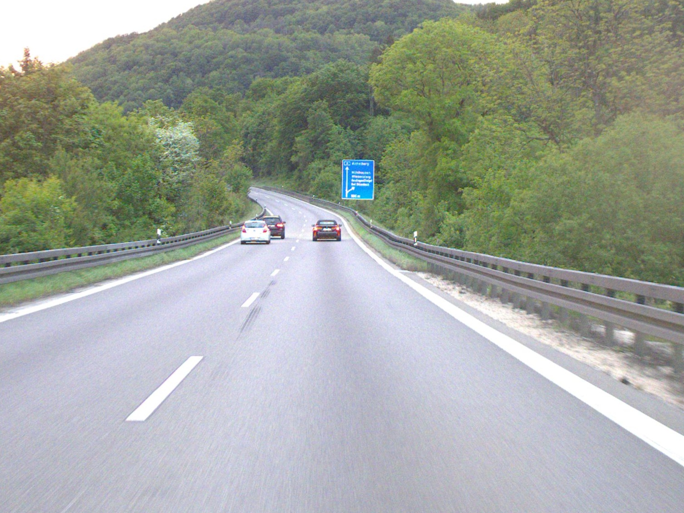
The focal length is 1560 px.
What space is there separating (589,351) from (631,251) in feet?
138

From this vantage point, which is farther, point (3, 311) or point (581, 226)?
point (581, 226)

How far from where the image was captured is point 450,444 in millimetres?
11247

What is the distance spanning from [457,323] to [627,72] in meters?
55.8

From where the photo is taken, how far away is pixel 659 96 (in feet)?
240

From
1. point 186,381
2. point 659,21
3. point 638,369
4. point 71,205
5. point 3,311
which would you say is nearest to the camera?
point 186,381

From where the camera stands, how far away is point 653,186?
66644 millimetres

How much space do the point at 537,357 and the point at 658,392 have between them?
377 cm

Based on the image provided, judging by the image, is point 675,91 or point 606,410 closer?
point 606,410

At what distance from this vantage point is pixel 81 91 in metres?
73.4

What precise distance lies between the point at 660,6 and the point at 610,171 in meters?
18.4

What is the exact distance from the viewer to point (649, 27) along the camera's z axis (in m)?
77.2

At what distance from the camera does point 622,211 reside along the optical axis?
6190cm

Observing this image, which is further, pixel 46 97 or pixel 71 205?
pixel 46 97

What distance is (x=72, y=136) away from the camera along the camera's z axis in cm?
7669

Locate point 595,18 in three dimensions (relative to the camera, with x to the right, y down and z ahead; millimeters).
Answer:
(12506, -11687, 76952)

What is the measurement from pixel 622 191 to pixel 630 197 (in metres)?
3.09

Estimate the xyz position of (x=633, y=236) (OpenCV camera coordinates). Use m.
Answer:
(11.40, -0.77, 60.99)

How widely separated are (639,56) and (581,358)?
58.6 meters

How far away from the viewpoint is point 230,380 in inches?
621

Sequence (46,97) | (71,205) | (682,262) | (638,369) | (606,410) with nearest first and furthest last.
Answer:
(606,410) < (638,369) < (71,205) < (682,262) < (46,97)

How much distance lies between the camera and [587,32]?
255 feet

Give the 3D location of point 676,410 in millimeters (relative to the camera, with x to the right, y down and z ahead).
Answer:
(2917, 1334, 13589)
